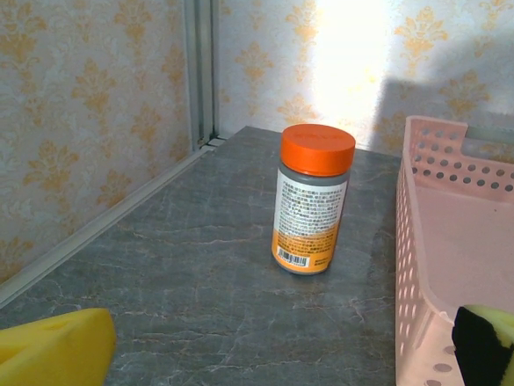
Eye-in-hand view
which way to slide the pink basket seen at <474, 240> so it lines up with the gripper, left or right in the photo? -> left
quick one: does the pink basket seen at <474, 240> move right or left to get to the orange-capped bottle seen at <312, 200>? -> left
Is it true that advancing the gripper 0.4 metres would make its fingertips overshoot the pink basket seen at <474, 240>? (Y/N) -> Y
